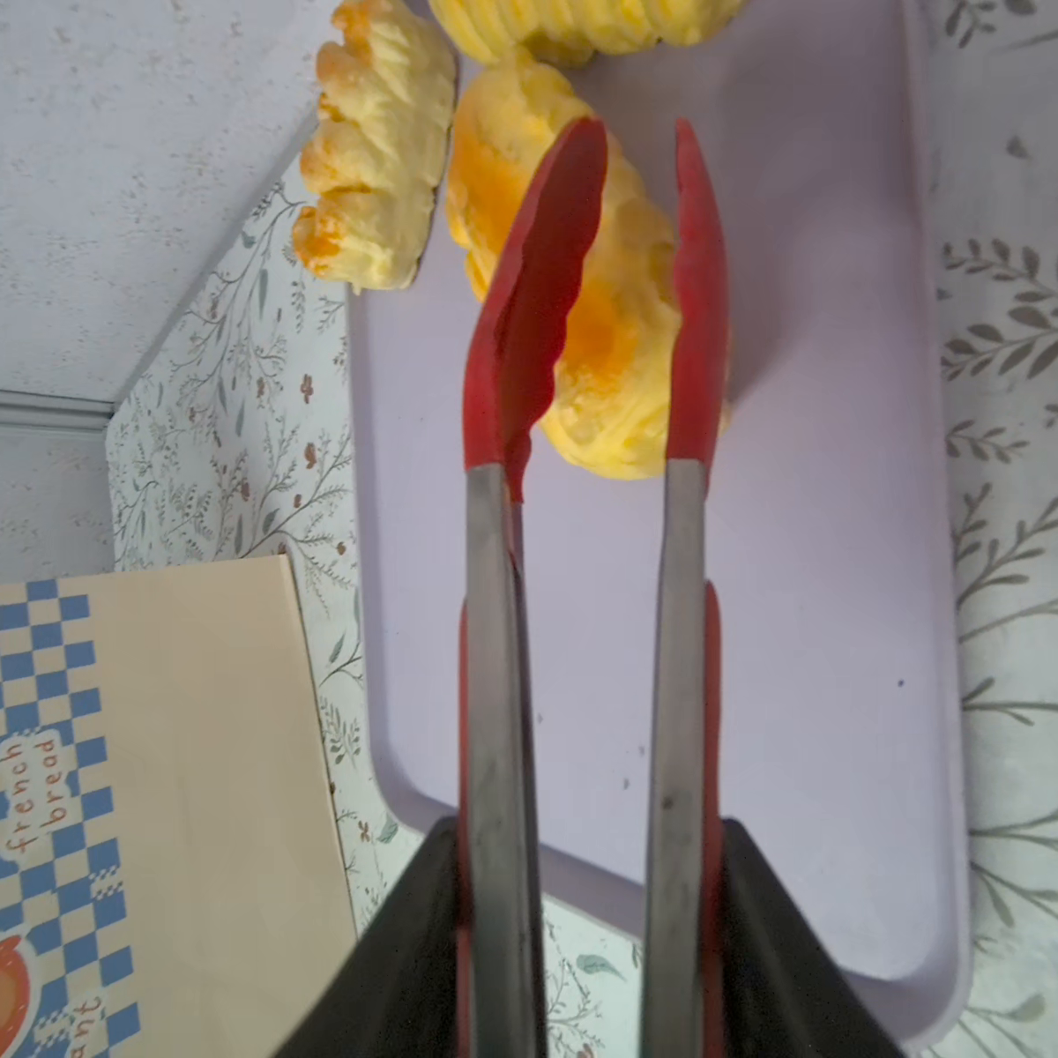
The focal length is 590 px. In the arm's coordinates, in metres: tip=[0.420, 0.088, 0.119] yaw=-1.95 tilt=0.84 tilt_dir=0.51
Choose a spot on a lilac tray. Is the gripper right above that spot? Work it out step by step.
Lilac tray: at (803, 641)
Spot straight below the gripper: (813, 704)
Error right in the picture: about -0.002 m
Error up in the picture: about 0.016 m
Picture right, in the arm's axes = (cos(yaw), sin(yaw)) = (cos(-1.95), sin(-1.95)) = (-0.370, -0.929)
Picture up, in the arm's axes = (-sin(yaw), cos(yaw)) = (0.929, -0.370)
Move = error right * picture right + error up * picture up = -0.002 * (-0.370, -0.929) + 0.016 * (0.929, -0.370) = (0.016, -0.004) m
Target = tip + move = (0.420, 0.088) + (0.016, -0.004) = (0.436, 0.084) m
Length of the move = sqrt(0.016^2 + (-0.004)^2) = 0.016 m
Lined up (within 0.02 m)? 0.016 < 0.02, so yes
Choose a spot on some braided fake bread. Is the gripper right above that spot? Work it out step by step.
Braided fake bread: at (614, 367)
Spot straight below the gripper: (813, 704)
Error right in the picture: about -0.036 m
Error up in the picture: about 0.089 m
Picture right, in the arm's axes = (cos(yaw), sin(yaw)) = (cos(-1.95), sin(-1.95)) = (-0.370, -0.929)
Picture up, in the arm's axes = (-sin(yaw), cos(yaw)) = (0.929, -0.370)
Move = error right * picture right + error up * picture up = -0.036 * (-0.370, -0.929) + 0.089 * (0.929, -0.370) = (0.096, 0.001) m
Target = tip + move = (0.420, 0.088) + (0.096, 0.001) = (0.516, 0.089) m
Length of the move = sqrt(0.096^2 + 0.001^2) = 0.096 m
Lined up (within 0.02 m)? 0.096 >= 0.02, so no
